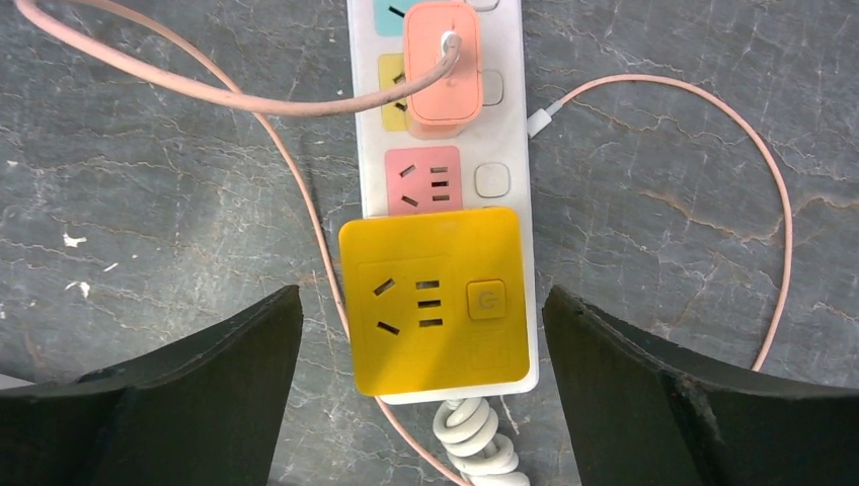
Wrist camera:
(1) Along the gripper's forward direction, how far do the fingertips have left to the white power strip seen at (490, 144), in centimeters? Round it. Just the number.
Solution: 8
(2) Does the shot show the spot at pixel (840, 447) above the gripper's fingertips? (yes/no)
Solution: No
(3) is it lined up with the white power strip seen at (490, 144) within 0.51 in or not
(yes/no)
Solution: No
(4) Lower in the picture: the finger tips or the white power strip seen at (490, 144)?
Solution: The finger tips
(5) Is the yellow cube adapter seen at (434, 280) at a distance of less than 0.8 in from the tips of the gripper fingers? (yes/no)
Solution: Yes
